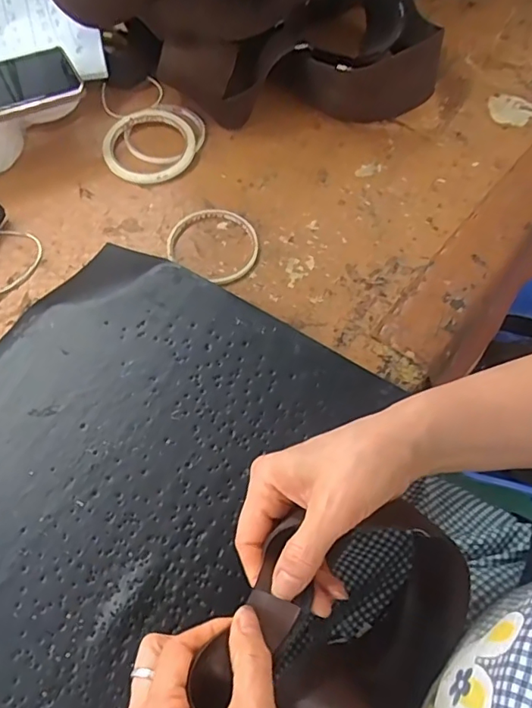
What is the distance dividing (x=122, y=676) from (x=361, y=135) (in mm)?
552

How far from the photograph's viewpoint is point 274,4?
0.584 metres

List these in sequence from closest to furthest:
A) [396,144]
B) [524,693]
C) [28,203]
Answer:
1. [524,693]
2. [28,203]
3. [396,144]

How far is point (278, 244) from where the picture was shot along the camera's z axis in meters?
0.518

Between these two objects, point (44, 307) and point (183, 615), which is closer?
point (183, 615)

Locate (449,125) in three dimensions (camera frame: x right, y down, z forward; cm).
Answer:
(19.7, -24.5, 61.3)

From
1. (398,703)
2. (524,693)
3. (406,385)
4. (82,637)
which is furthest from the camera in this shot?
(406,385)

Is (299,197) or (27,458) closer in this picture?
(27,458)

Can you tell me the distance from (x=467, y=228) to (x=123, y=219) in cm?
33.2

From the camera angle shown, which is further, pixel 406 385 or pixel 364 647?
pixel 406 385

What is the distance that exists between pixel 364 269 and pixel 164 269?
18.4 centimetres

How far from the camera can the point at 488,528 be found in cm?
47.4

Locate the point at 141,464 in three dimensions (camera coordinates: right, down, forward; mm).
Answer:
(-92, 82, 384)

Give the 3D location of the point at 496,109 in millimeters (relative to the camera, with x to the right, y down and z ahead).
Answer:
(250, -265, 623)

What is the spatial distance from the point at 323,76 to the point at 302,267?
0.666 ft

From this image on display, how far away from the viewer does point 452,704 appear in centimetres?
27.8

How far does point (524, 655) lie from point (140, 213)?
466mm

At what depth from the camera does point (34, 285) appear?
479 millimetres

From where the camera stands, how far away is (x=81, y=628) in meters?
0.326

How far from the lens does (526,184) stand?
1.848 ft

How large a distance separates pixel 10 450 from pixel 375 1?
595 mm

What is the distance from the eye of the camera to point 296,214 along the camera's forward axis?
1.760 feet

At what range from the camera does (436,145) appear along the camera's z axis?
1.950 feet
